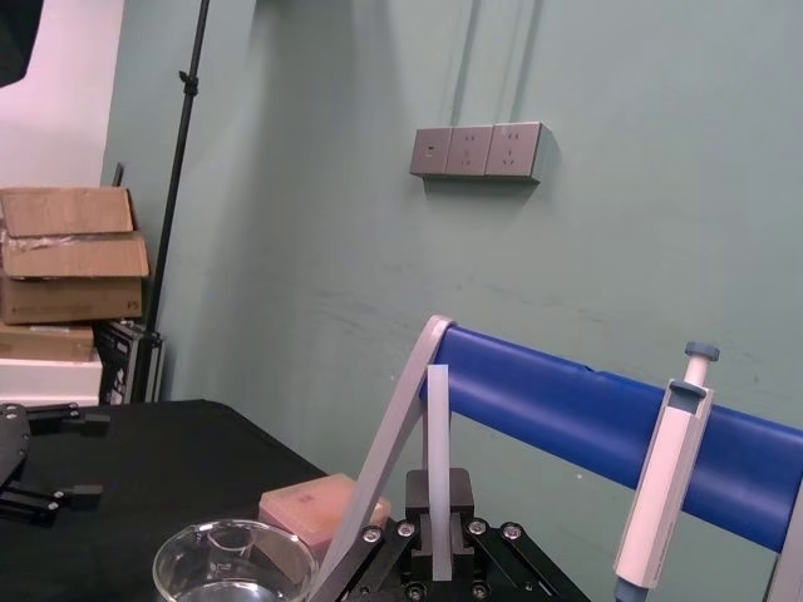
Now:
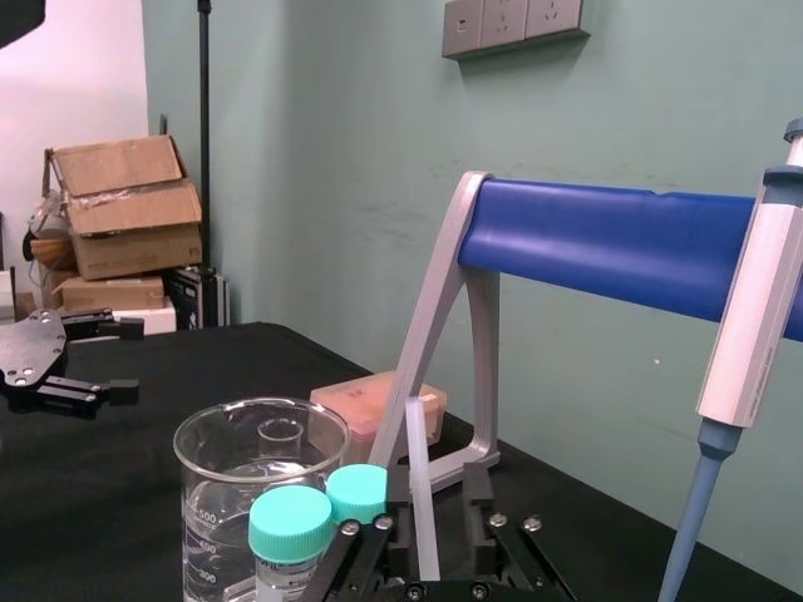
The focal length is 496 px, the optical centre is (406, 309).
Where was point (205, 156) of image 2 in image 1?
[167, 224]
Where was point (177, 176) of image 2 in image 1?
[128, 229]
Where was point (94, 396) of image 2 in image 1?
[57, 504]
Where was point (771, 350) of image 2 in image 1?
[671, 524]
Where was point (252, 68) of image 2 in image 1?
[224, 141]
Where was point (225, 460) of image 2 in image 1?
[194, 578]
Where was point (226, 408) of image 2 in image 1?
[197, 529]
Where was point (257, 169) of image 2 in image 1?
[214, 236]
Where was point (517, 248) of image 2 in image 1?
[473, 395]
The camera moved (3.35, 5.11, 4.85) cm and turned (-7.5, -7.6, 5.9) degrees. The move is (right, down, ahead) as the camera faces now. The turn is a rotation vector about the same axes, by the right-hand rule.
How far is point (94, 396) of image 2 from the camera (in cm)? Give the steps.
Match in image 1: (57, 504)
Lens distortion: small
Without the rotation = (57, 504) rotated by (7.5, 7.6, -5.9) degrees = (175, 448)
Disparity in x = 175 - 94 = 81 px
Pixels from centre = 175 - 406 = -231 px
Depth = (focal length × move right - pixels from centre × move ahead) / disparity = (496 × 3.35 - (-231) × 4.85) / 81 = (1661.6 - (-1120.35)) / 81 = 2781.95 / 81 = 34.3 cm
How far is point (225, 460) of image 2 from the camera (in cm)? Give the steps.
Match in image 1: (194, 578)
Lens distortion: small
Without the rotation = (194, 578) rotated by (7.5, 7.6, -5.9) degrees = (300, 505)
Disparity in x = 300 - 225 = 75 px
Pixels from centre = 300 - 406 = -106 px
Depth = (focal length × move right - pixels from centre × move ahead) / disparity = (496 × 3.35 - (-106) × 4.85) / 75 = (1661.6 - (-514.1)) / 75 = 2175.7 / 75 = 29.0 cm
